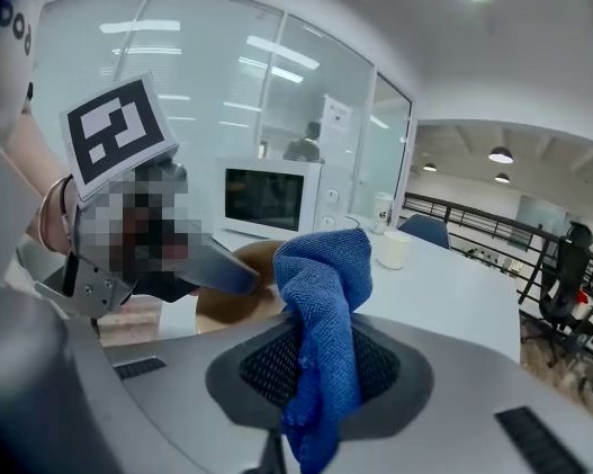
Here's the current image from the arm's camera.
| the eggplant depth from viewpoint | no eggplant in this image |
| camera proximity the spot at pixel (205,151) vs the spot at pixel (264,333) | the spot at pixel (264,333) |
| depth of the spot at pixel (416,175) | 362.5 centimeters |
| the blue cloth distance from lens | 8.8 centimeters |
